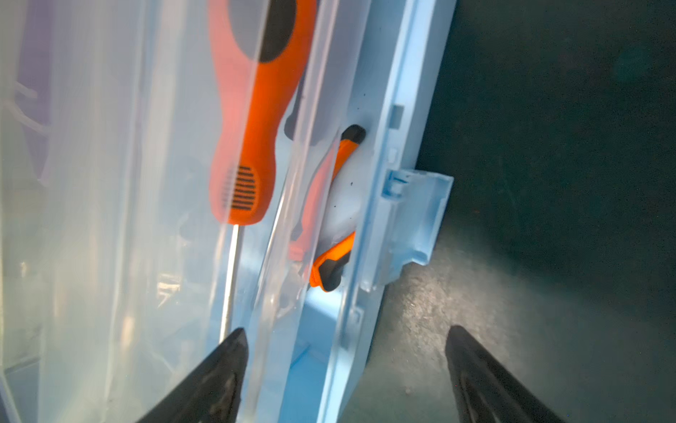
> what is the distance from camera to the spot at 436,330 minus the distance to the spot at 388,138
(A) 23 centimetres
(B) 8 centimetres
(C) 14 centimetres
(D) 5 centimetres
(D) 5 centimetres
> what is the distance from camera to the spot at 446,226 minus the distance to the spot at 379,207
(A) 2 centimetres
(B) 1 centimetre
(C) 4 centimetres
(C) 4 centimetres
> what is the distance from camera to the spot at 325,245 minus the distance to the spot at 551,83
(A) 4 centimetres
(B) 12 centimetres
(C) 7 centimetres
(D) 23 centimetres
(C) 7 centimetres
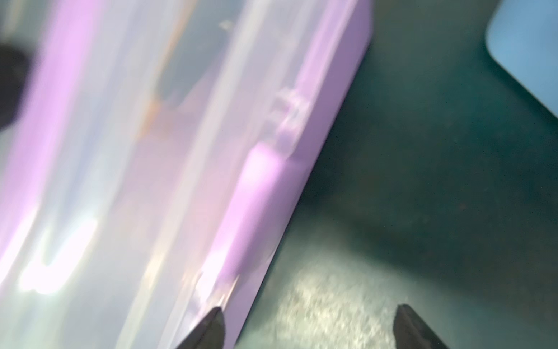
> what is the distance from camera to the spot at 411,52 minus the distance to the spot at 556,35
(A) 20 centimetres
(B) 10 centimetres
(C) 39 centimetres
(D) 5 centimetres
(D) 5 centimetres
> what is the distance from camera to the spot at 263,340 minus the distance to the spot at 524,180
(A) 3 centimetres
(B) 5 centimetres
(B) 5 centimetres
